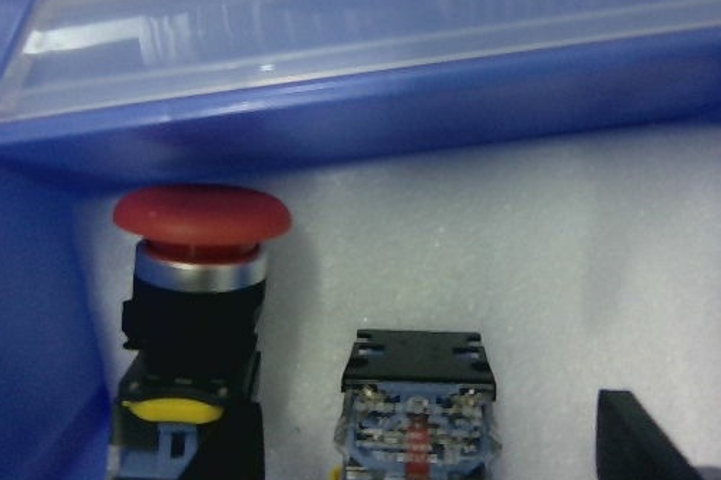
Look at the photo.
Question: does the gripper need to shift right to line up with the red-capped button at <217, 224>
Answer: no

